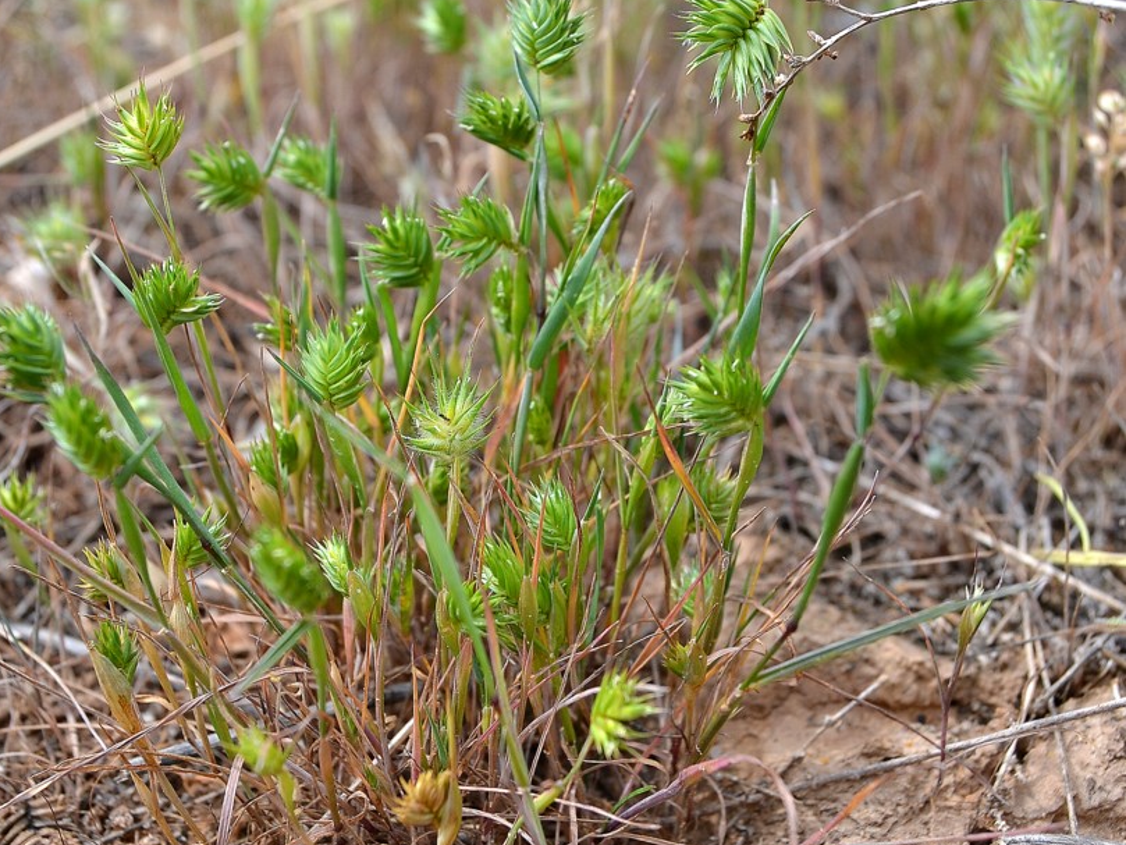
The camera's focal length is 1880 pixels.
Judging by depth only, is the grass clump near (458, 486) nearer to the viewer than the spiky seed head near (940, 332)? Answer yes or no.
No
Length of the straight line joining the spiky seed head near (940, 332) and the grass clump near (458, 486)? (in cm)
Looks like 9.9 cm.
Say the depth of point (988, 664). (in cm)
Roughly 39.4 cm from the viewpoint.
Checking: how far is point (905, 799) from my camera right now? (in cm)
Maybe 36.7 cm.
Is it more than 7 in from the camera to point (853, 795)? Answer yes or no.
Yes
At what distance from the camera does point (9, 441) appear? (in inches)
Roughly 18.0 in.
